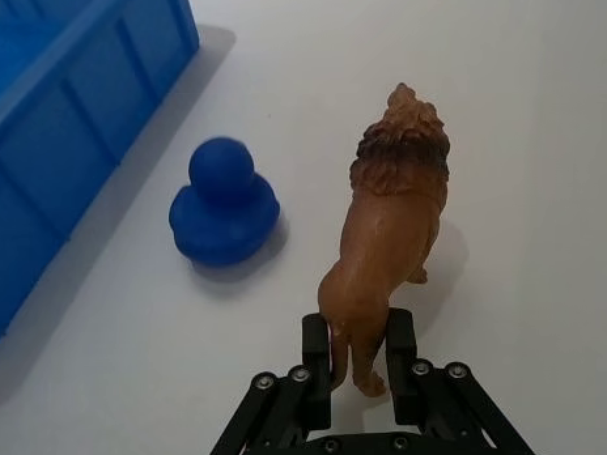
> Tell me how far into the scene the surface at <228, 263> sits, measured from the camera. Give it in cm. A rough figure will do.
Estimated at 22 cm.
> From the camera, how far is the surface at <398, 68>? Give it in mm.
Its depth is about 297 mm.
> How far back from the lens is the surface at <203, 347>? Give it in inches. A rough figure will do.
Roughly 8 in.
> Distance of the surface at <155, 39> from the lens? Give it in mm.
277 mm or so.
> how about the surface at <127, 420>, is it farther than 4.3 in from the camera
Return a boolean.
true
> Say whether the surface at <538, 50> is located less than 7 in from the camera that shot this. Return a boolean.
false
